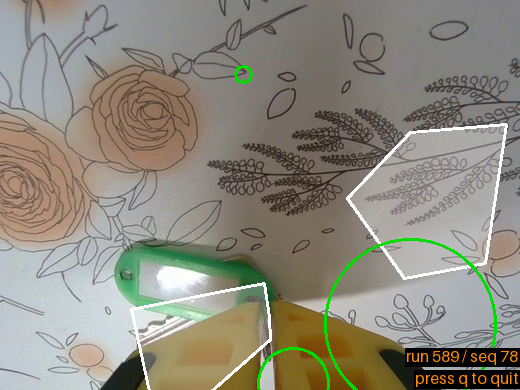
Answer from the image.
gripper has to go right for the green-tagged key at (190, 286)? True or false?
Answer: false
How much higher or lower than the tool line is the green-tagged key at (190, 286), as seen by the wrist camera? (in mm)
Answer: up: 7 mm
